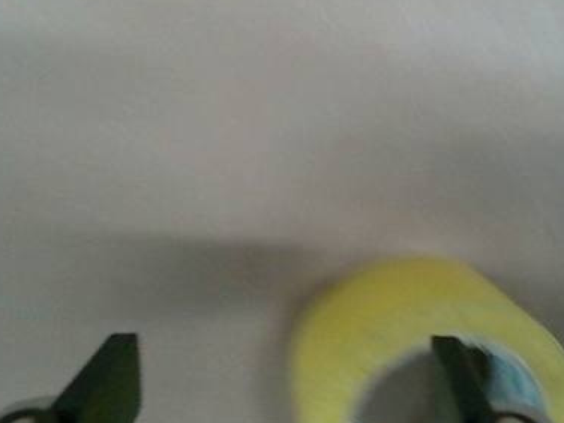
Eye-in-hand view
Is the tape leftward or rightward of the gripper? Right.
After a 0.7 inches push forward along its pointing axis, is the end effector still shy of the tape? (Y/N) Y.
